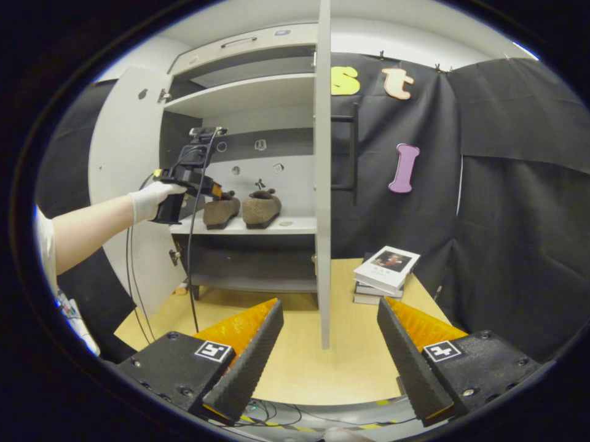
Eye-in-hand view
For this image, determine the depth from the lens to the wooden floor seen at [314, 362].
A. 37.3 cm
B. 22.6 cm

A.

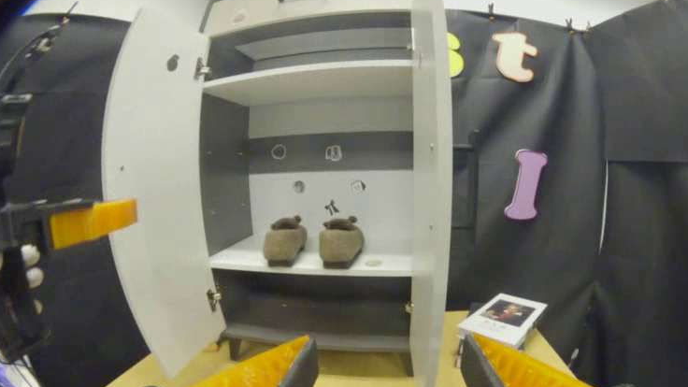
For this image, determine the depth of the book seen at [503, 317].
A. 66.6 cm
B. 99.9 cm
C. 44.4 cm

A.

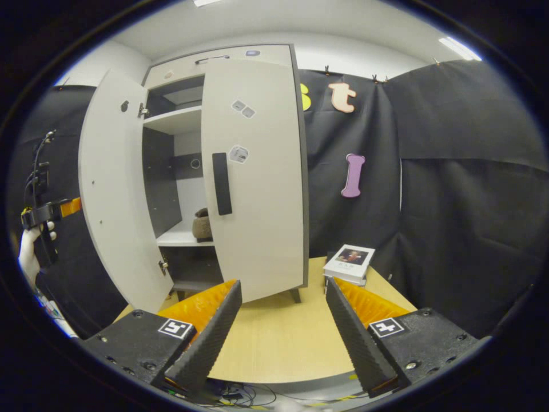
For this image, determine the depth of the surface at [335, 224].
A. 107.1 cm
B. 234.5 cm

A.

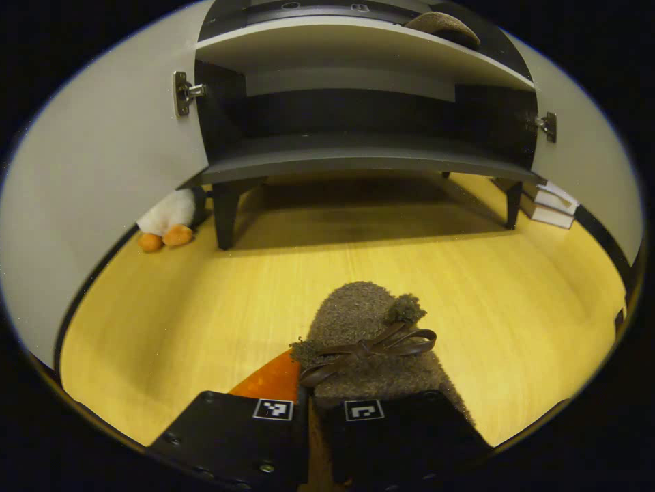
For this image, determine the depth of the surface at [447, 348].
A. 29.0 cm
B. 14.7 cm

B.

